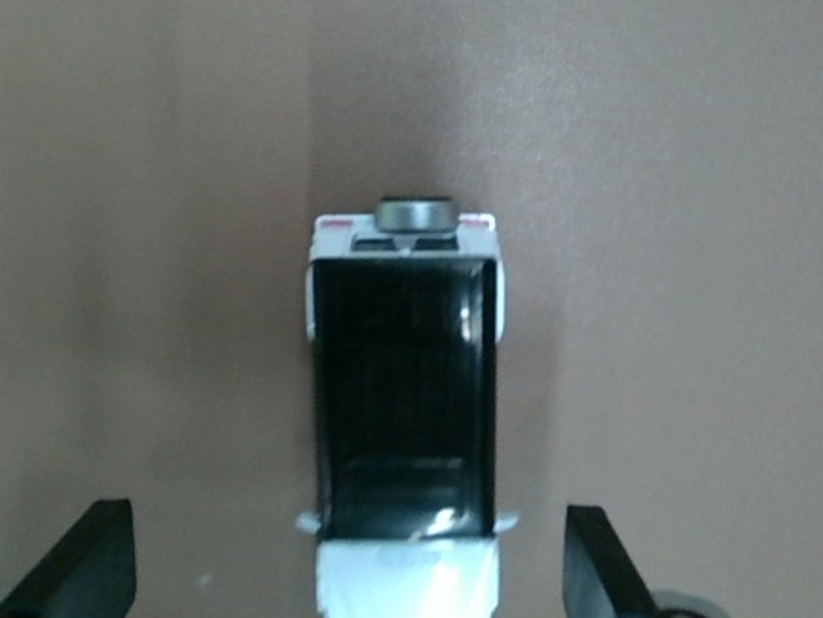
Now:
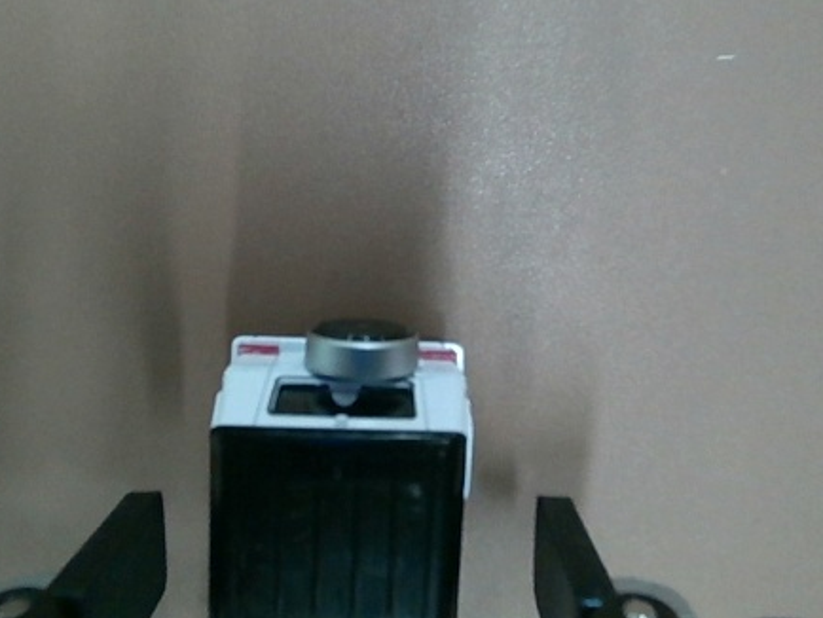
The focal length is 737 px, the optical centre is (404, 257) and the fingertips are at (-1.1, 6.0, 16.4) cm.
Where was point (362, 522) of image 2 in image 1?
[423, 323]
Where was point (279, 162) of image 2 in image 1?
[343, 84]
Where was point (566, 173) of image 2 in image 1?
[571, 81]
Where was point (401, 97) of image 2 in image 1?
[437, 27]
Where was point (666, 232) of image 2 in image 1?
[656, 125]
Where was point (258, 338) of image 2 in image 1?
[336, 216]
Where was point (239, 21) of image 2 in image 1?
out of view
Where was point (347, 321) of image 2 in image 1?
[404, 196]
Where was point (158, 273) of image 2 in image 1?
[249, 183]
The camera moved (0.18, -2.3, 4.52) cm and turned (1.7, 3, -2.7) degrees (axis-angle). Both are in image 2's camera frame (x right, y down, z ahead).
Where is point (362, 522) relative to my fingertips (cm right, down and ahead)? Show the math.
Match in image 1: (423, 323)
Lens distortion: small
Corrected for the turn = (423, 323) rotated by (-1.7, -3, 2.7) degrees = (381, 345)
Parallax in y = 345 - 522 = -177 px
Pixels from centre = 345 - 257 = 88 px
Depth = (focal length * move down - pixels from centre * move ahead) / parallax = (737 * (-2.3) - 88 * 4.52) / (-177) = (-1695.1 - 397.76) / (-177) = -2092.86 / (-177) = 11.8 cm
Right of the camera = (x - centre x) * depth / focal length = (362 - 404) * 11.8 / 737 = -0.7 cm
Down from the camera = (y - centre y) * depth / focal length = (522 - 257) * 11.8 / 737 = 4.2 cm
Offset = (right, down, depth) - fingertips = (-0.7, 4.2, 11.8) - (-1.1, 6.0, 16.4) = (0.4, -1.8, -4.6) cm
Between the fingers? no
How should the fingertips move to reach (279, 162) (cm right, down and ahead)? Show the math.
Match in image 1: (343, 84)
Lens distortion: small
Corrected for the turn = (343, 84) rotated by (-1.7, -3, 2.7) degrees = (312, 102)
Parallax in y = 102 - 162 = -60 px
Pixels from centre = 102 - 257 = -155 px
Depth = (focal length * move down - pixels from centre * move ahead) / parallax = (737 * (-2.3) - (-155) * 4.52) / (-60) = (-1695.1 - (-700.6)) / (-60) = -994.5 / (-60) = 16.6 cm
Right of the camera = (x - centre x) * depth / focal length = (279 - 404) * 16.6 / 737 = -2.8 cm
Down from the camera = (y - centre y) * depth / focal length = (162 - 257) * 16.6 / 737 = -2.1 cm
Offset = (right, down, depth) - fingertips = (-2.8, -2.1, 16.6) - (-1.1, 6.0, 16.4) = (-1.7, -8.1, 0.2) cm
Between the fingers? no
